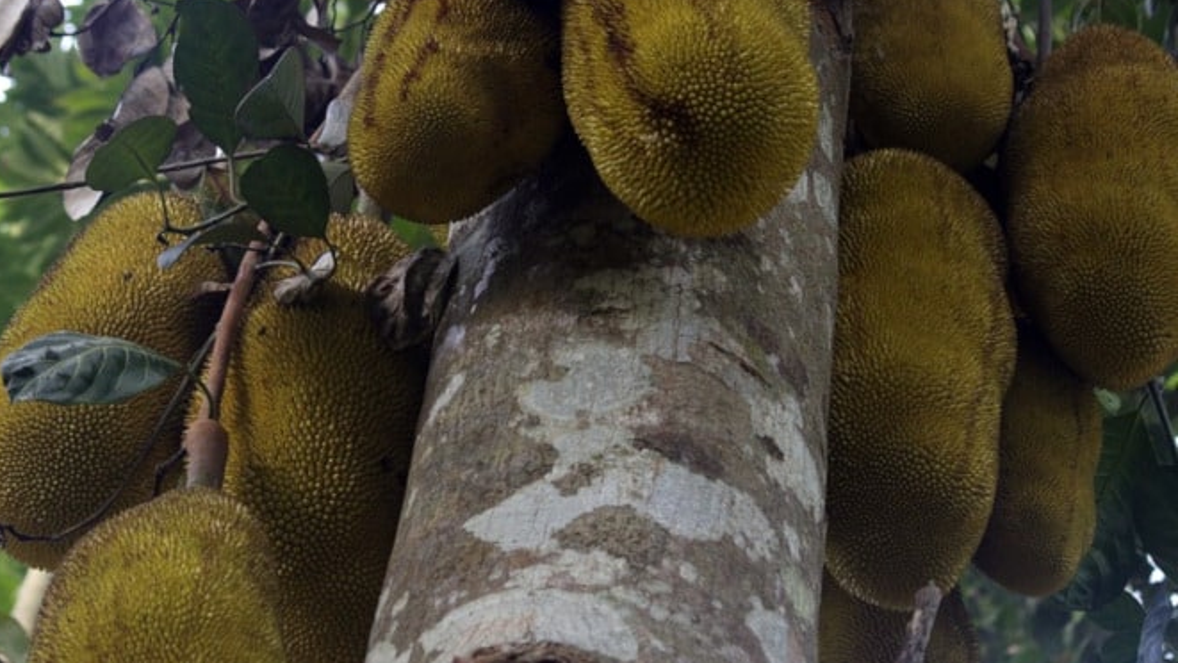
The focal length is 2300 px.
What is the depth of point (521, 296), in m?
1.64
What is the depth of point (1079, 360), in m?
2.03
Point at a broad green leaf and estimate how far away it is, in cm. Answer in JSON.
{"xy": [82, 369], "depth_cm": 172.8}
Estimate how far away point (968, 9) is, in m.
2.07
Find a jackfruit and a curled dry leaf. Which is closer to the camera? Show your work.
Jackfruit: at (913, 378), depth ≈ 179.4 cm
Curled dry leaf: at (8, 22), depth ≈ 214.7 cm
Depths: 179.4 < 214.7
Closer: jackfruit
